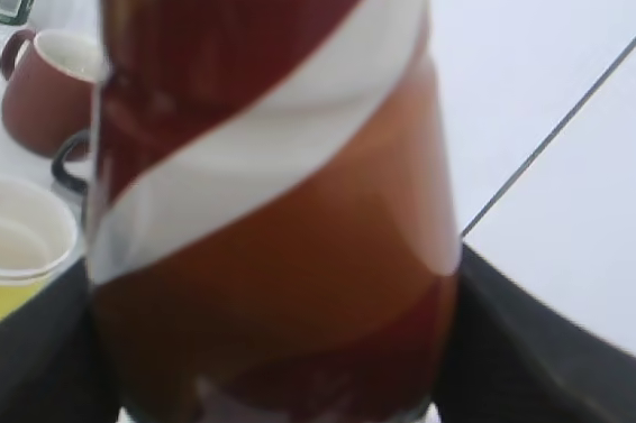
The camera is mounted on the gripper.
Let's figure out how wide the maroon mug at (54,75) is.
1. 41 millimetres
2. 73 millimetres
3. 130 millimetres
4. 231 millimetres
2.

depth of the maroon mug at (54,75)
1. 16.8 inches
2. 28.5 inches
1.

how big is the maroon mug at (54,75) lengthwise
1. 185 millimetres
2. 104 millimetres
2.

